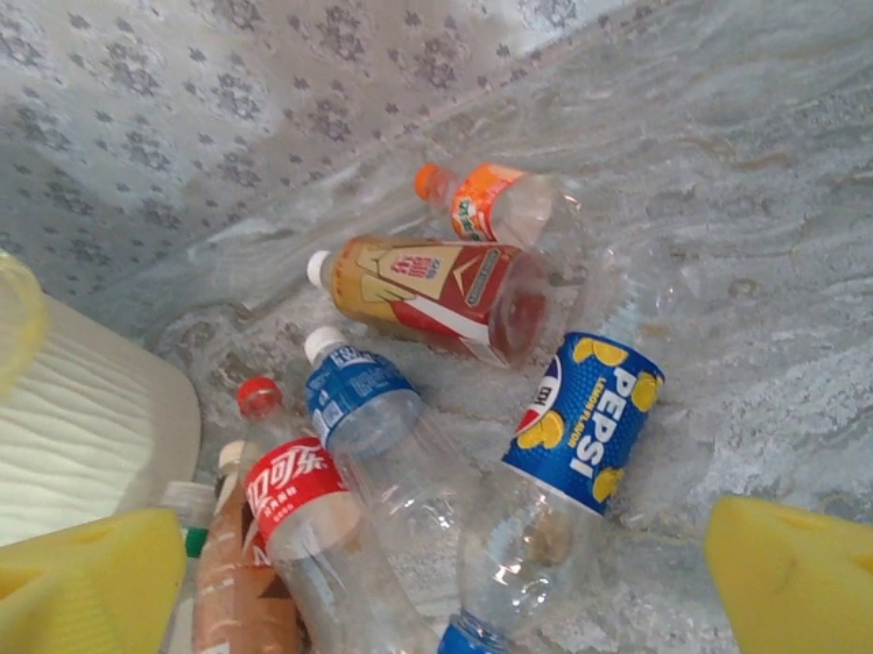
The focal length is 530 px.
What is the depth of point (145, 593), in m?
0.083
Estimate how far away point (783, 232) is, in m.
0.307
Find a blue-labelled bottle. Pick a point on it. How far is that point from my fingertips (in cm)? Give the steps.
Where the fingertips would meet: at (444, 529), depth ≈ 9.3 cm
Blue-labelled bottle: at (532, 527), depth ≈ 24.9 cm
Ahead = object depth - fingertip depth = 24.9 - 9.3 = 15.6 cm
Right of the fingertips ≈ 4.3 cm
Down from the fingertips ≈ 5.9 cm
Distance = √(ahead² + right² + down²) = √(15.6² + 4.3² + 5.9²) = 17.2 cm
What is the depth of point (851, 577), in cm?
6.3
